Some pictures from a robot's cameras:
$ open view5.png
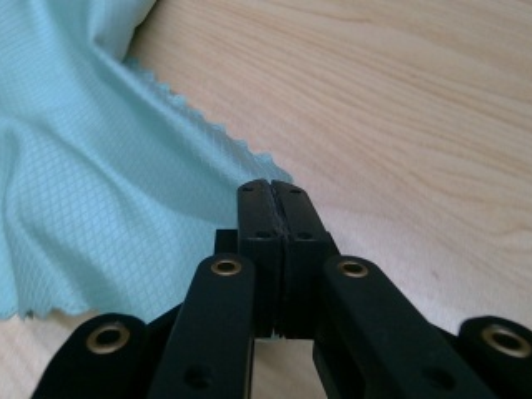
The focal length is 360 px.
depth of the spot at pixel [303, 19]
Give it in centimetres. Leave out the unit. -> 19.3
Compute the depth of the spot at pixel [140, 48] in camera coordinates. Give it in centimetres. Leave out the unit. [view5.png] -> 18.3
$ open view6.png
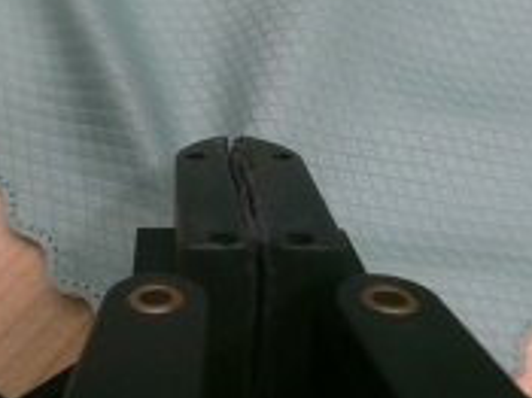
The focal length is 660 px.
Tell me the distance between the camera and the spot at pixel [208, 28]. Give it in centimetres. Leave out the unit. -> 13.2
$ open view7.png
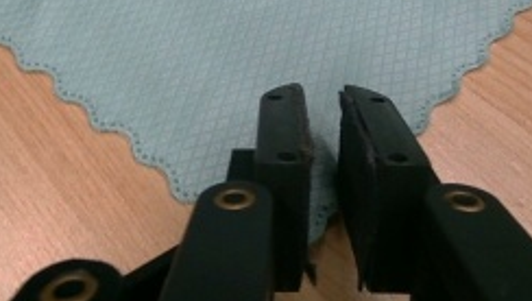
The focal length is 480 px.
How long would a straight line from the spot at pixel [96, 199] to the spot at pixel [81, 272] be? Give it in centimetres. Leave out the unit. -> 5.2
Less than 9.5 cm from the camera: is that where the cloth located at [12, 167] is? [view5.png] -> No
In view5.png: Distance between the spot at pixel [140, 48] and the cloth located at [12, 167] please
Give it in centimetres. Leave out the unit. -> 8.8
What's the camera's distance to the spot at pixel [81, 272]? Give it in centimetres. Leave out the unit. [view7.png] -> 6.2
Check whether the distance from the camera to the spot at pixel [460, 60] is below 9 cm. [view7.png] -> No
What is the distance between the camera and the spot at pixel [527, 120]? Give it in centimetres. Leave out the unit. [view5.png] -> 16.0
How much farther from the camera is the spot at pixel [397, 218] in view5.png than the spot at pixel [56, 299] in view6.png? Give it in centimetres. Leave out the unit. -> 2.7
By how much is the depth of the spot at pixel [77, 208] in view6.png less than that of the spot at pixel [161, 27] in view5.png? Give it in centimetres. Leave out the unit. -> 7.5
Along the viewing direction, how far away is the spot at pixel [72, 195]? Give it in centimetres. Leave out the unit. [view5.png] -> 12.8
